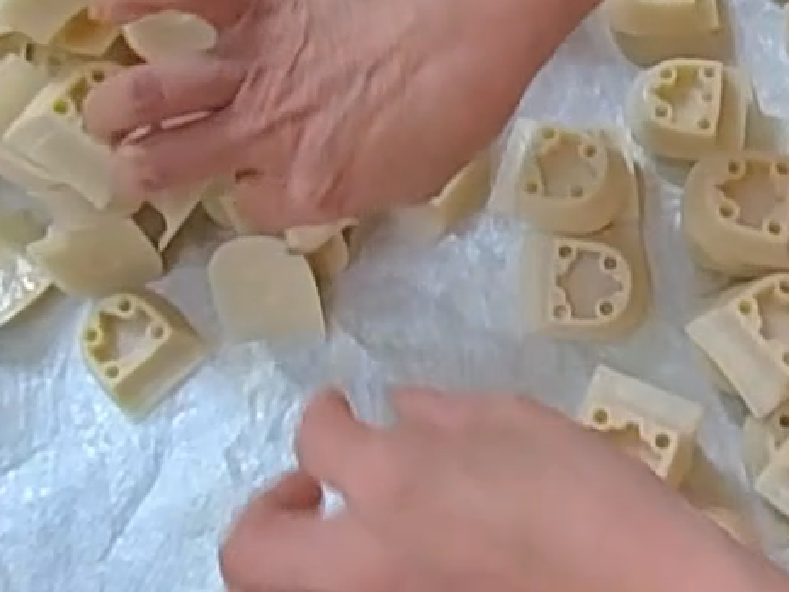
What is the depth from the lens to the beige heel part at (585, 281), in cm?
38.4
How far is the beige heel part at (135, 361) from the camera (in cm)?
39.4
